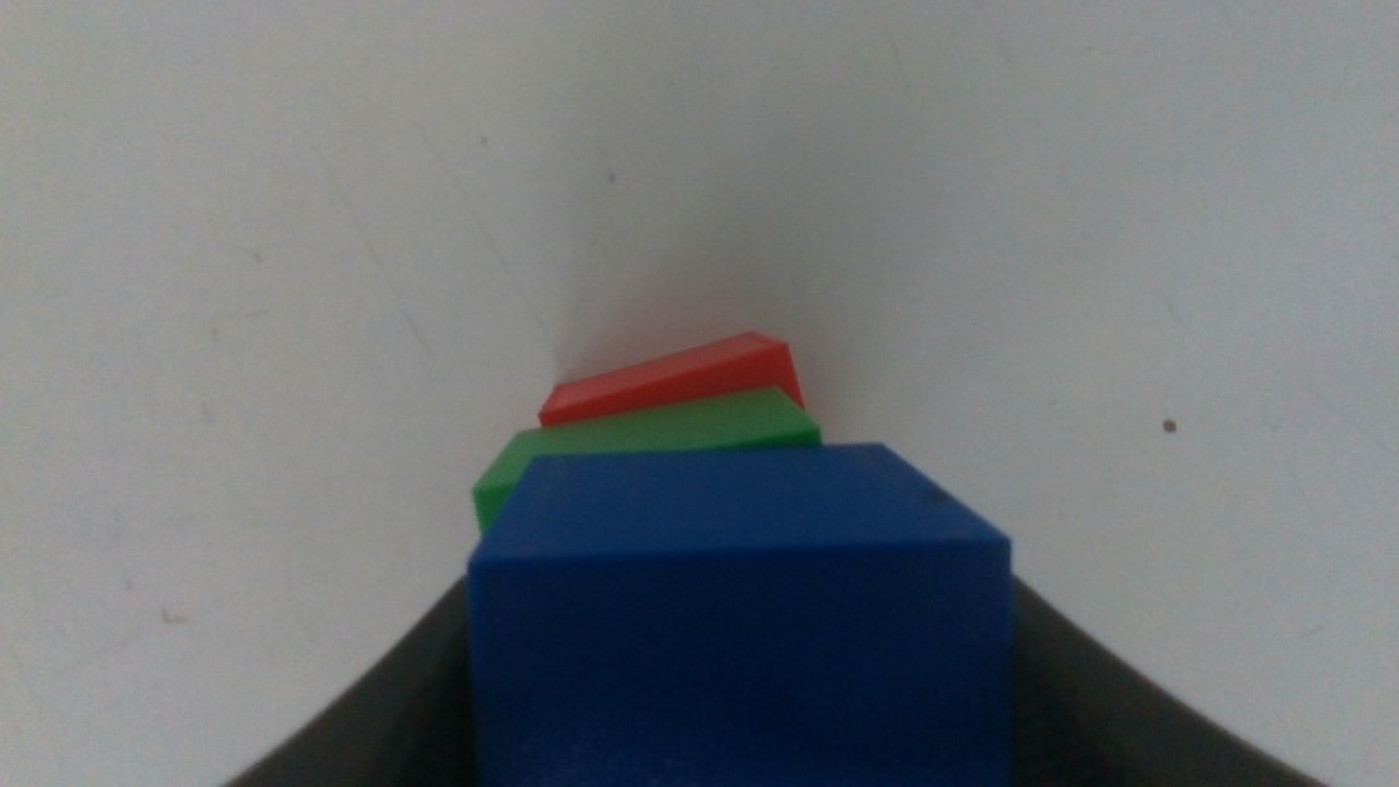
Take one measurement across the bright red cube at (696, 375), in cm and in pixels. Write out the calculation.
Actual span ~ 5.5 cm
Endpoints: (553, 387), (793, 367)
Span in the image = sqrt((793 - 553)**2 + (387 - 367)**2) = 241 px
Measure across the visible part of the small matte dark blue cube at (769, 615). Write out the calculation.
Actual span ~ 5.4 cm
Endpoints: (468, 615), (1013, 615)
Span in the image = 1013 - 468 = 545 px
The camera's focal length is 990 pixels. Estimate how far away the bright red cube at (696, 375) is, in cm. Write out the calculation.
Distance from the camera = focal length * actual span / span in the image = 990 * 5.5 / 241 = 22.6 cm
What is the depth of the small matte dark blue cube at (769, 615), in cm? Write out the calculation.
Distance from the camera = focal length * actual span / span in the image = 990 * 5.4 / 545 = 9.8 cm
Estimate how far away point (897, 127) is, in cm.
23.2
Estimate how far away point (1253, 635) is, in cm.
25.5
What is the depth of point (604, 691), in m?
0.093
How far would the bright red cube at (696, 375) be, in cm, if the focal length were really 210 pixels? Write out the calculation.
Distance from the camera = focal length * actual span / span in the image = 210 * 5.5 / 241 = 4.8 cm
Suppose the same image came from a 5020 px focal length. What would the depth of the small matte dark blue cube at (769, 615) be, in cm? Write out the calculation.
Distance from the camera = focal length * actual span / span in the image = 5020 * 5.4 / 545 = 49.7 cm
